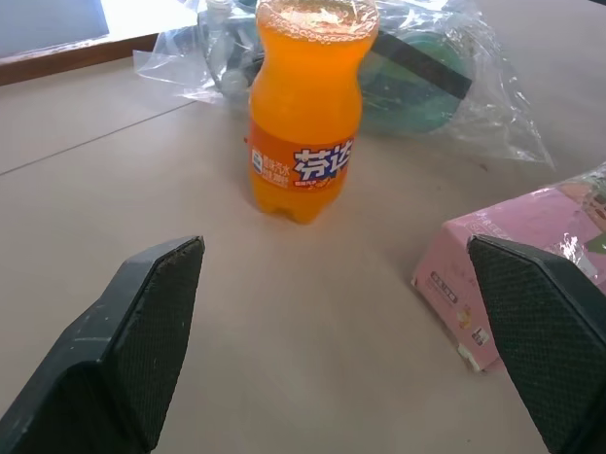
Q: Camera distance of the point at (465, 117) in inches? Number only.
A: 11.4
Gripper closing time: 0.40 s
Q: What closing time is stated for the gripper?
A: The stated gripper closing time is 0.40 s.
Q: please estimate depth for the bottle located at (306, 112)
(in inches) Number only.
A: 7.1
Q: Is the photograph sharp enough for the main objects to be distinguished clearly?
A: The main objects are distinguishable, although the image is slightly soft.
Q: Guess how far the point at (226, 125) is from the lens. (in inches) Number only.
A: 10.7
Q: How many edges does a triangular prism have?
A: A triangular prism has nine edges.
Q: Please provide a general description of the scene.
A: A bottle of orange drink stands on a pale, smooth surface, with a clear plastic bag holding greenish items behind it. A pink box lies to the right, partly hidden by one of the two dark gripper fingers that extend into the foreground.
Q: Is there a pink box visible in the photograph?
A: Yes, there is.
